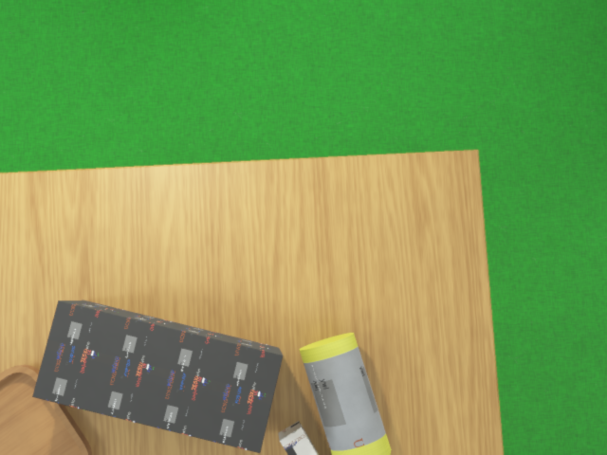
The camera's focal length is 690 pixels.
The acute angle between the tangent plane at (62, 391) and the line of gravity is 90 deg.
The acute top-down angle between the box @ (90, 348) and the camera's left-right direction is 13 deg.
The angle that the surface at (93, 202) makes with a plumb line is 90 deg.
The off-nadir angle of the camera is 7 deg.
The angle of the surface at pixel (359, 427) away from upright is 83 deg.
